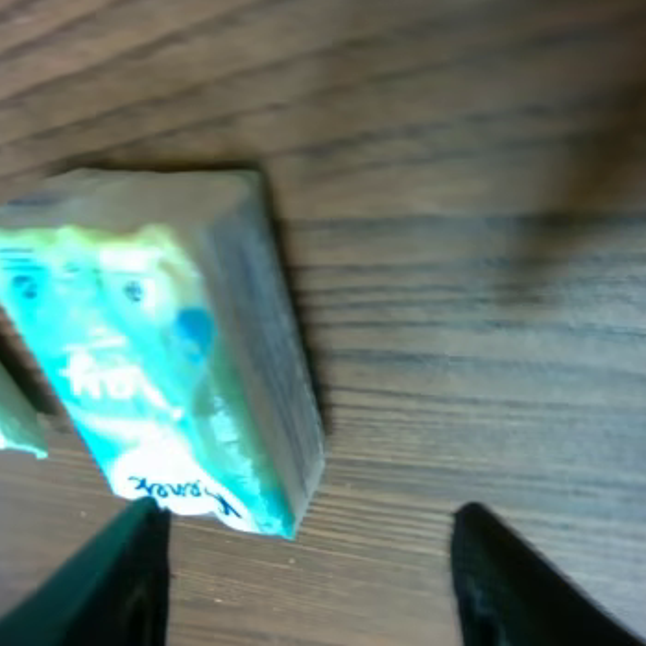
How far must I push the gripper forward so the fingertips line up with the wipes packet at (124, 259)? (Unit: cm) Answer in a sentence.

Ignoring sideways offset, the wipes packet at (124, 259) is ahead of the fingertips along the tool axis by 1.4 cm.

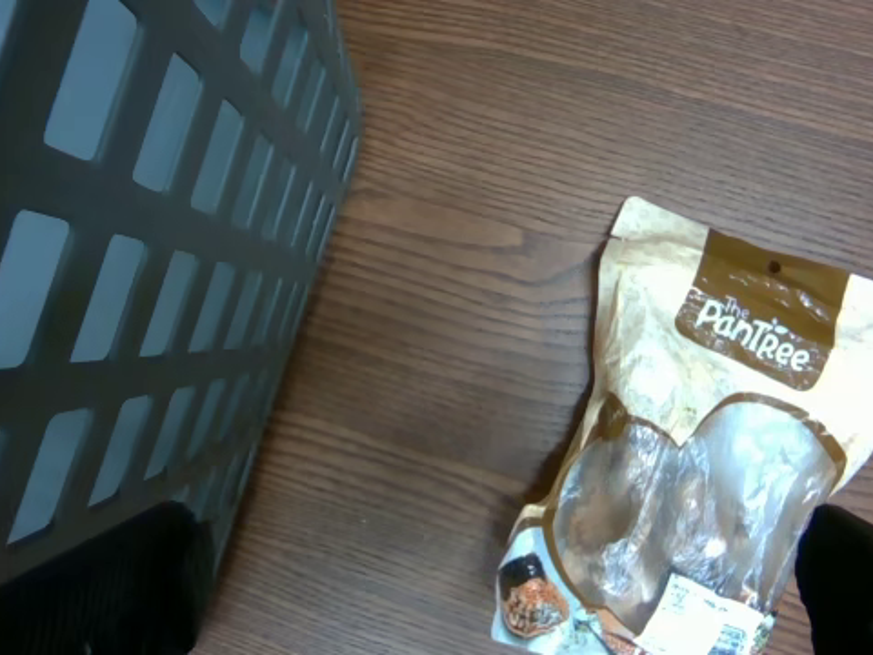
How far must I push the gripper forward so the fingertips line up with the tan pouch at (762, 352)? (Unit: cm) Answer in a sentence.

Ignoring sideways offset, the tan pouch at (762, 352) is ahead of the fingertips along the tool axis by 17.3 cm.

